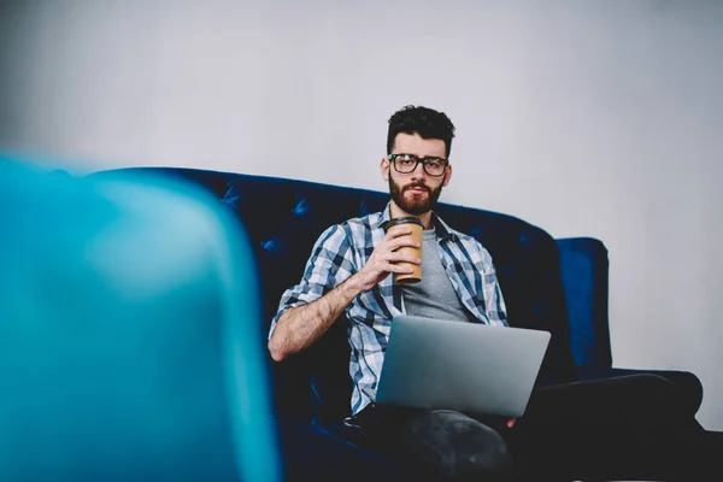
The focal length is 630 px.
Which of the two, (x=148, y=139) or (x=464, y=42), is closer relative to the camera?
(x=148, y=139)

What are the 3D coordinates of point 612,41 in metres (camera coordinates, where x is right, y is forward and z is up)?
(1.02, 2.56, 0.81)

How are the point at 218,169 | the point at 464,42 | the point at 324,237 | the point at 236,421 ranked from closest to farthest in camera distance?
the point at 236,421, the point at 324,237, the point at 218,169, the point at 464,42

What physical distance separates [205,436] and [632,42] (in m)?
2.65

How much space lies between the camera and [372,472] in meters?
1.03

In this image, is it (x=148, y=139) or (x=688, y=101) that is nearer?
(x=148, y=139)

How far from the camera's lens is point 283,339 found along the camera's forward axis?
4.51 ft

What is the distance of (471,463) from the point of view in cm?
102

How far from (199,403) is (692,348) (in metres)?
2.61

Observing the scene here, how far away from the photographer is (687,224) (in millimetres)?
2600

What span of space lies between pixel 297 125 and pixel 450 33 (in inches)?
27.5

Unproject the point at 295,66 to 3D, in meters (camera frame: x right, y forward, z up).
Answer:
(-0.21, 2.01, 0.55)

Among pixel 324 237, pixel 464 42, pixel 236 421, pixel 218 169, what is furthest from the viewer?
pixel 464 42

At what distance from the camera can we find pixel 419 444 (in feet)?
3.68

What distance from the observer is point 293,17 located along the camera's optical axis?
202cm

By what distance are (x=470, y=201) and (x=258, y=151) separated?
2.61 ft

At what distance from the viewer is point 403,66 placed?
2.20 meters

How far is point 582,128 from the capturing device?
249cm

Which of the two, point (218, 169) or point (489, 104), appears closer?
point (218, 169)

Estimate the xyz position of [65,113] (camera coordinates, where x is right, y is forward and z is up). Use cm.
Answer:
(-79, 170, 34)

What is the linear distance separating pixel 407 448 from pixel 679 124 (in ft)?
6.92

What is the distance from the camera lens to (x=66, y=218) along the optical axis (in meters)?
0.40

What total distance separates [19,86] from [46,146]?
0.16 m
